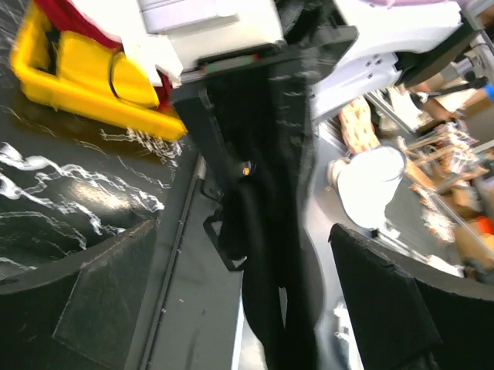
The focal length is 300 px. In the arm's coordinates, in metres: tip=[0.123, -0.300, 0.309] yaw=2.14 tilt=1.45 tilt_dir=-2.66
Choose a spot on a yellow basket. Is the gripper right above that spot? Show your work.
Yellow basket: pixel (43, 89)
Going straight down, the gripper lands at: (99, 311)
Offset right in the image ≈ -0.143 m
Offset up in the image ≈ 0.247 m
Image right, in the arm's axes = (cos(yaw), sin(yaw)) = (cos(2.14), sin(2.14)) = (-0.539, 0.842)
Image up, in the arm's axes = (-sin(yaw), cos(yaw)) = (-0.842, -0.539)
Move = offset right * image right + offset up * image up = -0.143 * (-0.539, 0.842) + 0.247 * (-0.842, -0.539) = (-0.131, -0.254) m
Target = tip + move = (0.123, -0.300) + (-0.131, -0.254) = (-0.008, -0.554) m
Distance to move = sqrt((-0.131)^2 + (-0.254)^2) = 0.286 m
Lined up (within 0.02 m)? 0.286 >= 0.02, so no
